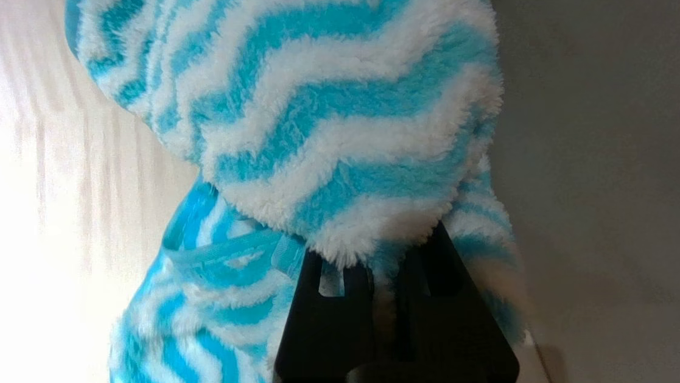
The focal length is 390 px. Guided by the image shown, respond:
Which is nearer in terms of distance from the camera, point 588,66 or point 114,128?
point 588,66

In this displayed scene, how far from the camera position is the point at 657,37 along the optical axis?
0.365 ft

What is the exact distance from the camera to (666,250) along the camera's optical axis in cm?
12.5

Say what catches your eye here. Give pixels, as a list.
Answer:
- cloth [328, 112]

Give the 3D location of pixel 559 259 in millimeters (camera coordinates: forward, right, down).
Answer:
(172, 98, 30)

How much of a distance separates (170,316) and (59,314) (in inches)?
2.43

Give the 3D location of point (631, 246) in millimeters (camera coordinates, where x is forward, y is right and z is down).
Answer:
(137, 103, 20)

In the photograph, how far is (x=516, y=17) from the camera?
0.161 meters

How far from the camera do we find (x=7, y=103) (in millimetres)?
213

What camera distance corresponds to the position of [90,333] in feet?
0.597

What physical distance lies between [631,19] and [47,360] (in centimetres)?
26.3

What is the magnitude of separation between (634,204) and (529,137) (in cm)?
5.3

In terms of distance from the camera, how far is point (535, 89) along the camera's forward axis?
162 mm

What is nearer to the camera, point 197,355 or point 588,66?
point 588,66

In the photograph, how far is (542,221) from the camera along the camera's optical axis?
178 mm

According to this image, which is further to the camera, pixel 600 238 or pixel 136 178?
pixel 136 178

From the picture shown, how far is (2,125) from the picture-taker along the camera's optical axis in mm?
209

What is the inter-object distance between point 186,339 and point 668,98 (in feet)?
0.630
